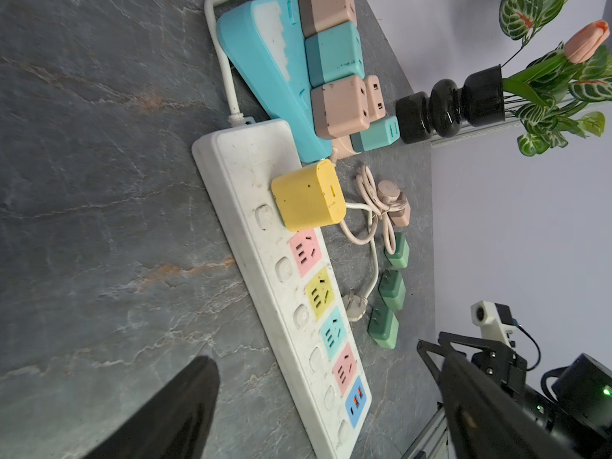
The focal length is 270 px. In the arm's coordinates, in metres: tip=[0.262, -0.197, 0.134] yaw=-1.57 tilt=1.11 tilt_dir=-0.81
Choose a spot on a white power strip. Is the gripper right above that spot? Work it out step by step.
White power strip: pixel (242, 162)
Spot straight below the gripper: (163, 331)
Gap right in the picture ≈ 0.024 m
Gap up in the picture ≈ 0.102 m
Picture right, in the arm's axes = (cos(yaw), sin(yaw)) = (cos(-1.57), sin(-1.57)) = (0.001, -1.000)
Picture up, in the arm's axes = (-sin(yaw), cos(yaw)) = (1.000, 0.001)
Move = gap right · picture right + gap up · picture up = 0.024 · (0.001, -1.000) + 0.102 · (1.000, 0.001) = (0.102, -0.024) m
New position = tip + move = (0.262, -0.197) + (0.102, -0.024) = (0.364, -0.221) m
Length of the move = √(0.102² + (-0.024)²) = 0.105 m
Lined up (within 0.02 m)? 0.105 ≥ 0.02, so no
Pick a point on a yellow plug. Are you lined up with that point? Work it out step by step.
Yellow plug: pixel (307, 198)
Spot straight below the gripper: (163, 331)
Gap right in the picture ≈ 0.056 m
Gap up in the picture ≈ 0.081 m
Picture right, in the arm's axes = (cos(yaw), sin(yaw)) = (cos(-1.57), sin(-1.57)) = (0.001, -1.000)
Picture up, in the arm's axes = (-sin(yaw), cos(yaw)) = (1.000, 0.001)
Move = gap right · picture right + gap up · picture up = 0.056 · (0.001, -1.000) + 0.081 · (1.000, 0.001) = (0.081, -0.056) m
New position = tip + move = (0.262, -0.197) + (0.081, -0.056) = (0.343, -0.253) m
Length of the move = √(0.081² + (-0.056)²) = 0.098 m
Lined up (within 0.02 m)? 0.098 ≥ 0.02, so no
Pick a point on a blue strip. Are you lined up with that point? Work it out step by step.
Blue strip: pixel (269, 63)
Spot straight below the gripper: (163, 331)
Gap right in the picture ≈ 0.031 m
Gap up in the picture ≈ 0.172 m
Picture right, in the arm's axes = (cos(yaw), sin(yaw)) = (cos(-1.57), sin(-1.57)) = (0.001, -1.000)
Picture up, in the arm's axes = (-sin(yaw), cos(yaw)) = (1.000, 0.001)
Move = gap right · picture right + gap up · picture up = 0.031 · (0.001, -1.000) + 0.172 · (1.000, 0.001) = (0.172, -0.031) m
New position = tip + move = (0.262, -0.197) + (0.172, -0.031) = (0.434, -0.228) m
Length of the move = √(0.172² + (-0.031)²) = 0.175 m
Lined up (within 0.02 m)? 0.175 ≥ 0.02, so no
